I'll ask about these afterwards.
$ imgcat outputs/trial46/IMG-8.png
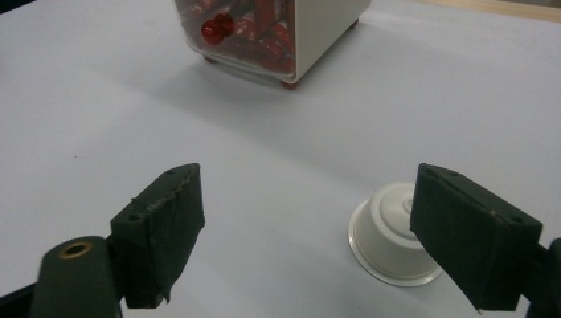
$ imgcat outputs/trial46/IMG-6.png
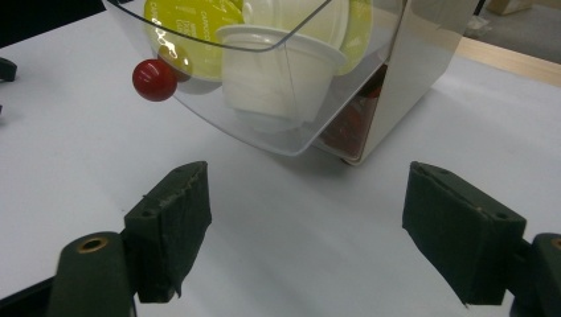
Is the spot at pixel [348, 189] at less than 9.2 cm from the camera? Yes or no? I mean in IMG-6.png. No.
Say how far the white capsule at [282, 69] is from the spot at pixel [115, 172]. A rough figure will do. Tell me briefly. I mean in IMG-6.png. They're about 20 cm apart.
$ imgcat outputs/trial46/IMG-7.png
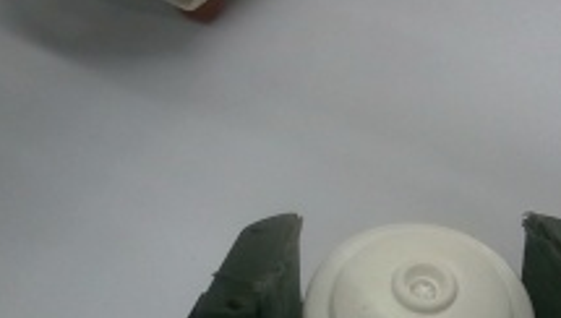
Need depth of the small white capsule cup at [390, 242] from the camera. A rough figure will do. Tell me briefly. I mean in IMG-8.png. It's 13 cm away.
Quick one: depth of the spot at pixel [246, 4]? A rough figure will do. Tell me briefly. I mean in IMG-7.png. It's 22 cm away.
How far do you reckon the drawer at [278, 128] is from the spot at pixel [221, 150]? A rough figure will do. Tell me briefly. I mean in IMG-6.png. approx 14 cm
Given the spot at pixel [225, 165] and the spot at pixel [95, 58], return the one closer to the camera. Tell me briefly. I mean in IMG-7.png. The spot at pixel [225, 165] is in front.
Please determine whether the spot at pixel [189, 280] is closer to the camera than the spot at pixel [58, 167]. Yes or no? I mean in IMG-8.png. Yes.
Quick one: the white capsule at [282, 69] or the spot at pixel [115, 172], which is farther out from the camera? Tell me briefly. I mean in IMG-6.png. Probably the spot at pixel [115, 172].
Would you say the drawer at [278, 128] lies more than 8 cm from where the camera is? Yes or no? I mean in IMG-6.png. Yes.
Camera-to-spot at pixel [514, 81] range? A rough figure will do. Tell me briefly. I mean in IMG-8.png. 24 cm.
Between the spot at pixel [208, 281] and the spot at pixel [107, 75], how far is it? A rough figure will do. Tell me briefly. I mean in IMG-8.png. Estimated: 24 cm.
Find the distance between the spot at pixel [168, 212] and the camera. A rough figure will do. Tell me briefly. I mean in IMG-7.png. I'd estimate 17 cm.
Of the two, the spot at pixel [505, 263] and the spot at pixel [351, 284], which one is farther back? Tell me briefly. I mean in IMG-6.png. My answer is the spot at pixel [351, 284].
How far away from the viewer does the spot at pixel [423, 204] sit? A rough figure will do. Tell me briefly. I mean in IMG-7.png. Roughly 16 cm.
